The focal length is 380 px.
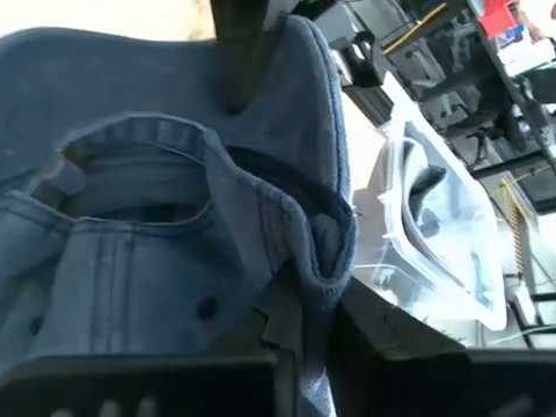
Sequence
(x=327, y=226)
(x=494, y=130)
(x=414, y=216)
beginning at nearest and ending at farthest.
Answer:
(x=327, y=226)
(x=414, y=216)
(x=494, y=130)

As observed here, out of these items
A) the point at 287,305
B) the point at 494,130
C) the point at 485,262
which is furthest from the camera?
the point at 494,130

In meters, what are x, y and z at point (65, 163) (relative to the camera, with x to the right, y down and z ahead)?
(-0.094, -0.020, 0.165)

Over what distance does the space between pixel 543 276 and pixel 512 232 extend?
0.641 metres

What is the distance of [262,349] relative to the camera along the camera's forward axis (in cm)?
5.8

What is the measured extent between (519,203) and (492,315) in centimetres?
497.2

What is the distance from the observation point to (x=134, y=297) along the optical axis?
5.73 inches

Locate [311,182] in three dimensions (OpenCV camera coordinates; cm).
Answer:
(1.0, -0.8, 11.9)

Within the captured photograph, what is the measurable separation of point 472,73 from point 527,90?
0.409 m

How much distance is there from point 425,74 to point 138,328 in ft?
11.234

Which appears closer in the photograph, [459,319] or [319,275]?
[319,275]

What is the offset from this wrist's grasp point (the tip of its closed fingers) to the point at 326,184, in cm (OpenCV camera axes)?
(0.4, -2.6, 0.3)

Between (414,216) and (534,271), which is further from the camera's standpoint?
(534,271)

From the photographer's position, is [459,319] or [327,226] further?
[459,319]

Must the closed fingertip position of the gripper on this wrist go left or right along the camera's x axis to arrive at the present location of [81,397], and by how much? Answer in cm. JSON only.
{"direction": "left", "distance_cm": 2.9}

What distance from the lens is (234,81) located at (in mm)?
172

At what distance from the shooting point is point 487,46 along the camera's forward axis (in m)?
2.014

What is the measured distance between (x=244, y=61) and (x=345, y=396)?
14.3cm

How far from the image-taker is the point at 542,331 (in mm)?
3129

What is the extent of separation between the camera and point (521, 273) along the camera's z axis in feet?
12.474

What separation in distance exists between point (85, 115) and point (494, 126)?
152.50 inches

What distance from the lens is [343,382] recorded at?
0.247 ft

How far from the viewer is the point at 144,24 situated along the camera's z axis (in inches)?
14.77

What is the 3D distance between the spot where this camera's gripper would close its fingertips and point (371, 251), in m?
0.290

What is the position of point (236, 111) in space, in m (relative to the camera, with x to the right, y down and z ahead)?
(-0.019, -0.045, 0.172)

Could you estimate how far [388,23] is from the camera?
2.722 m

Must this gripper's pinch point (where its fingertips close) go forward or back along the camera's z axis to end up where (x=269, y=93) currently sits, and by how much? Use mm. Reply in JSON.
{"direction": "forward", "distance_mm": 51}
